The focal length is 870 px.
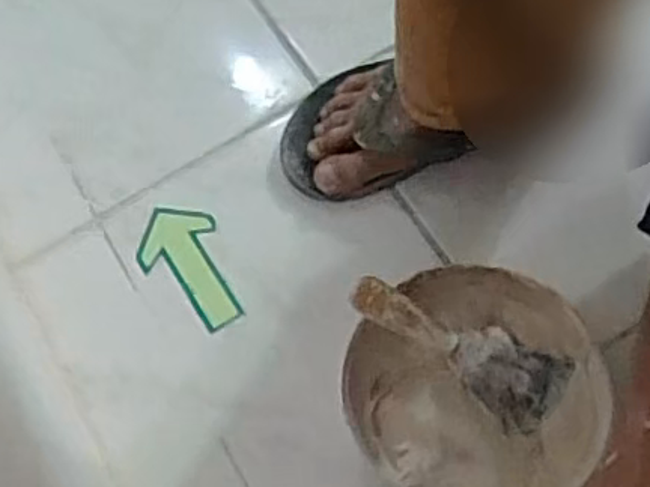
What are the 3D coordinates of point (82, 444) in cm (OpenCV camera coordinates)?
(-17.9, 14.8, 63.1)

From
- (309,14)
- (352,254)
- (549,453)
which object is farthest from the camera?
(309,14)

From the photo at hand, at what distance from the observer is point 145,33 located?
0.766m

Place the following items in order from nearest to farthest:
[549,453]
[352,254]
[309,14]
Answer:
[549,453]
[352,254]
[309,14]

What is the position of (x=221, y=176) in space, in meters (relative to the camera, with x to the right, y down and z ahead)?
(-0.085, -0.055, 0.709)

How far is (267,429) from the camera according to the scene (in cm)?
63.7

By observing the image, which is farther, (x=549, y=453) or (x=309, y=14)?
(x=309, y=14)

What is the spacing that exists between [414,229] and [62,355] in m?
0.291

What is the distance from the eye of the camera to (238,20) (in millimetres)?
781

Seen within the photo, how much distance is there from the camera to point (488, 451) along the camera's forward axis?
0.607m

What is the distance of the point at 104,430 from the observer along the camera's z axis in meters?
0.635

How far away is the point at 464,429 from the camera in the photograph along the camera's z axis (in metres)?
0.615

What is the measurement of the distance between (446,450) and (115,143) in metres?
0.371

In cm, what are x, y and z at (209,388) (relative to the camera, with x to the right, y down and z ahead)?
(-8.7, 10.9, 65.0)

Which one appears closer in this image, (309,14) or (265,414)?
(265,414)

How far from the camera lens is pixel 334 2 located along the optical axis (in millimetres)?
786

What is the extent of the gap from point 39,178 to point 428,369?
1.178 ft

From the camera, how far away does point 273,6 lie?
2.581ft

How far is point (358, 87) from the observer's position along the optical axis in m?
0.704

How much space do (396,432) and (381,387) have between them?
0.033 meters

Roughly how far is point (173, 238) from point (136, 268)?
0.038 m

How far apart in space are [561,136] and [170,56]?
0.339 metres

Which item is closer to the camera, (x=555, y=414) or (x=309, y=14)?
(x=555, y=414)
